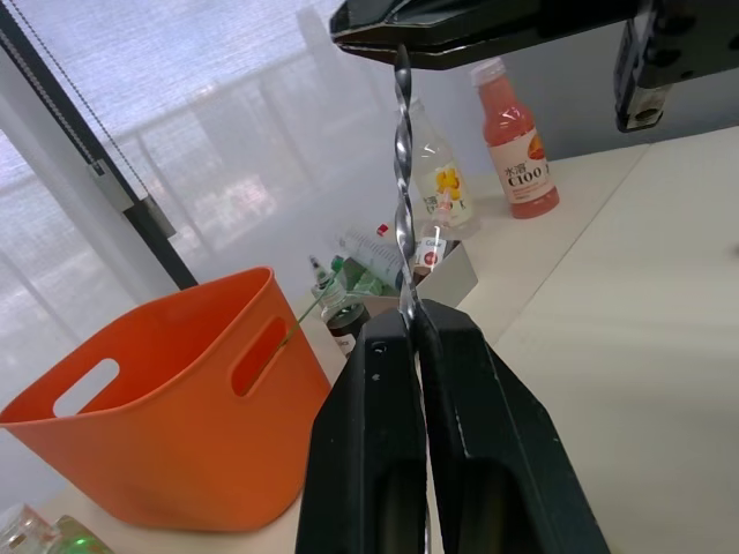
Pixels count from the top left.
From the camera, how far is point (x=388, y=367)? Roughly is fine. around 7 cm
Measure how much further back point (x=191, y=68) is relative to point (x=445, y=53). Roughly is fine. around 62 cm
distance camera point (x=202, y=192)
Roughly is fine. around 76 cm
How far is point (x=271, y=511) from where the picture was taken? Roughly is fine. around 34 cm
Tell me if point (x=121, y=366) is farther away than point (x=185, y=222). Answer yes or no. no
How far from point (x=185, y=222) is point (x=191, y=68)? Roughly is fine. around 25 cm
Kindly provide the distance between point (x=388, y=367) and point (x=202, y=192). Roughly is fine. around 76 cm
